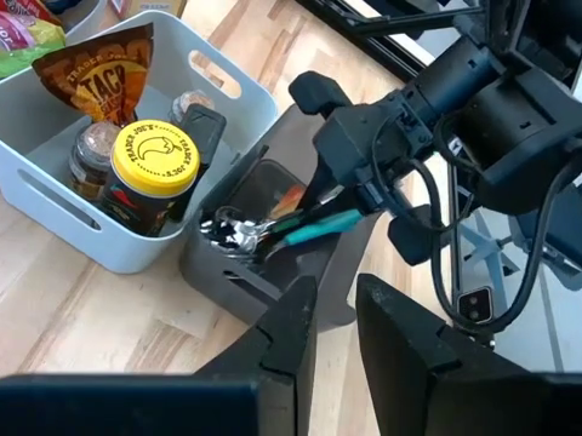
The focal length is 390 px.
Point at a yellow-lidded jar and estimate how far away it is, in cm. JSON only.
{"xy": [150, 179], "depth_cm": 21.8}
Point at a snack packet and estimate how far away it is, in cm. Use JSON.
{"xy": [92, 73], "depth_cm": 25.8}
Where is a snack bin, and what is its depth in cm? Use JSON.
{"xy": [27, 122], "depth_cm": 26.6}
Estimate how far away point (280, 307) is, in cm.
8.3
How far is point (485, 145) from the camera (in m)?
0.243
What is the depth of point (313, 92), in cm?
31.3
